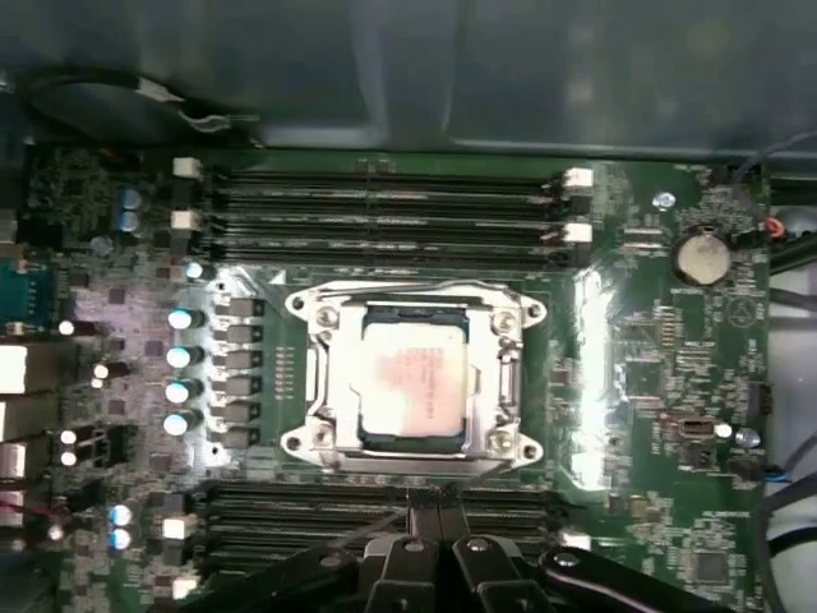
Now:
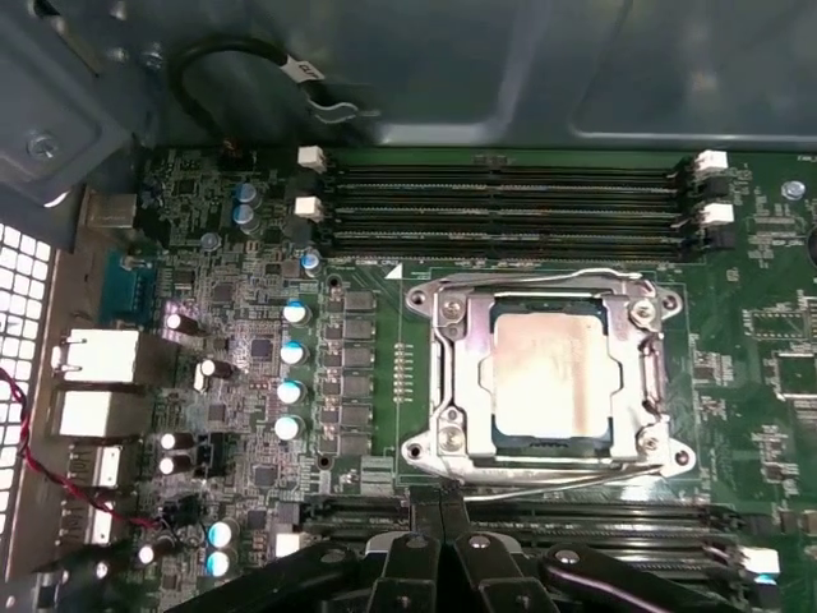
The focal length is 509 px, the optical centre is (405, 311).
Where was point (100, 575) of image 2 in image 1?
[16, 549]
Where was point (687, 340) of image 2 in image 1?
[547, 346]
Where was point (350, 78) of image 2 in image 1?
[213, 97]
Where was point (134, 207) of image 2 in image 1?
[14, 221]
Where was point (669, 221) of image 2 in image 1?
[539, 232]
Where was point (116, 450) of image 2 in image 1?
[21, 447]
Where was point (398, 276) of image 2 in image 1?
[281, 281]
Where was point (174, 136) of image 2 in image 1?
[55, 138]
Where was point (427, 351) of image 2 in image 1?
[304, 355]
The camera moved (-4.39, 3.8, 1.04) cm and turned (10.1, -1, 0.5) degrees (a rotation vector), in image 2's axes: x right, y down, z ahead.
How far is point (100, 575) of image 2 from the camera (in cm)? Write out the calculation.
In image 1: (16, 549)
Lens distortion: small
Without the rotation = (16, 549) rotated by (-10.1, 1, -0.5) degrees = (-8, 669)
Disparity in x = -8 - 100 = -108 px
Pixels from centre = -8 - 405 = -413 px
Depth = (focal length * move right - pixels from centre * move ahead) / disparity = (509 * (-4.39) - (-413) * 1.04) / (-108) = (-2234.51 - (-429.52)) / (-108) = -1804.99 / (-108) = 16.7 cm
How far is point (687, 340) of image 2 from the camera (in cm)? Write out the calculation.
In image 1: (547, 346)
Lens distortion: small
Without the rotation = (547, 346) rotated by (-10.1, 1, -0.5) degrees = (562, 437)
Disparity in x = 562 - 687 = -125 px
Pixels from centre = 562 - 405 = 157 px
Depth = (focal length * move right - pixels from centre * move ahead) / disparity = (509 * (-4.39) - 157 * 1.04) / (-125) = (-2234.51 - 163.28) / (-125) = -2397.79 / (-125) = 19.2 cm
